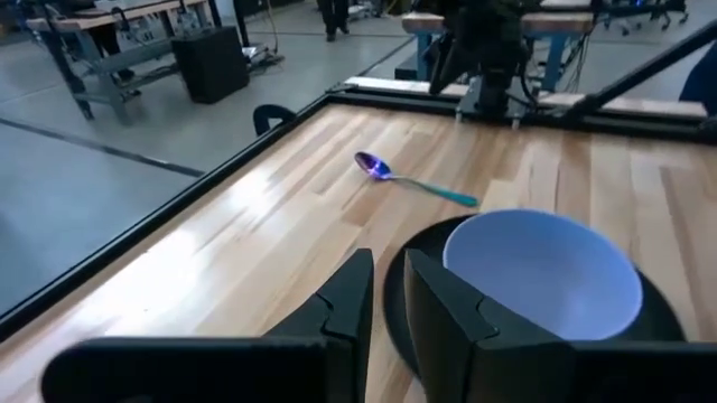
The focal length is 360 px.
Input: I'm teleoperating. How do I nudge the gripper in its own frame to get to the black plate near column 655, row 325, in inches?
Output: The fingertips need to go 9.4 inches to the right, 5.7 inches down and 6.1 inches forward.
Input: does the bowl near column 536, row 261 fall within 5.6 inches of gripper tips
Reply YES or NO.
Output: NO
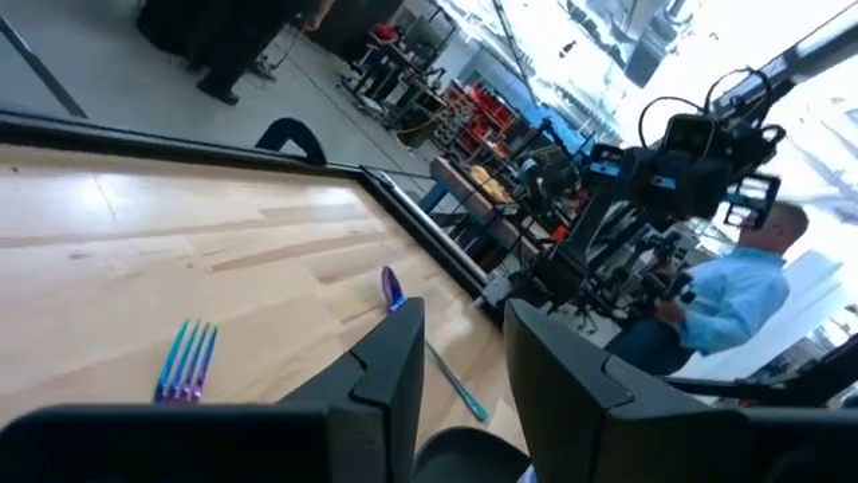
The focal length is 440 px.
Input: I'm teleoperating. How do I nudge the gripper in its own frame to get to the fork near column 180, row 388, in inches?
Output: The fingertips need to go 6.3 inches to the left, 4.4 inches down and 4.5 inches forward.
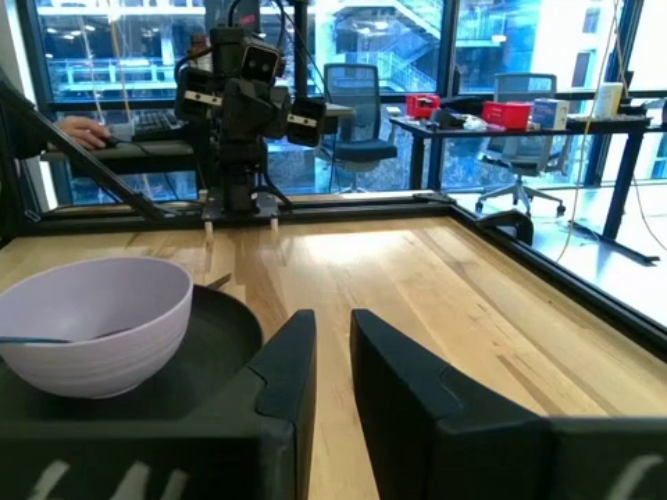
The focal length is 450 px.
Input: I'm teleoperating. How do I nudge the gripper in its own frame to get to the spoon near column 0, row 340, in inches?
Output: The fingertips need to go 7.7 inches to the left, 3.8 inches down and 5.8 inches forward.
